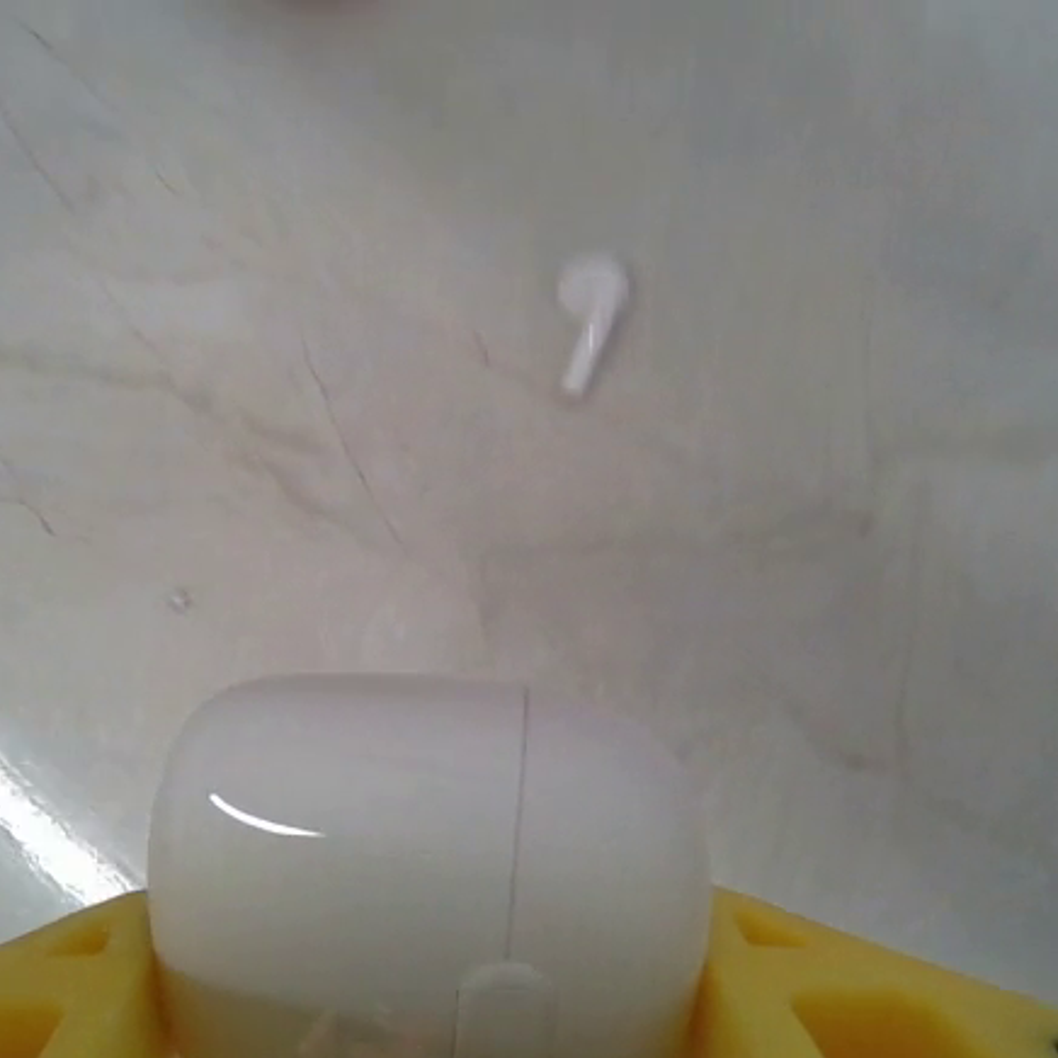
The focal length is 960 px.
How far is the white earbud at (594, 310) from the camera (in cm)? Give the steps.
True size ~ 3.2 cm
Opposite edges: (594, 253), (594, 382)
Apparent size = 382 - 253 = 129 px
Distance from the camera = focal length * true size / apparent size = 960 * 3.2 / 129 = 23.8 cm
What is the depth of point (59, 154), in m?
0.244
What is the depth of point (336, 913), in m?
0.070
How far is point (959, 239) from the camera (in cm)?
22.4
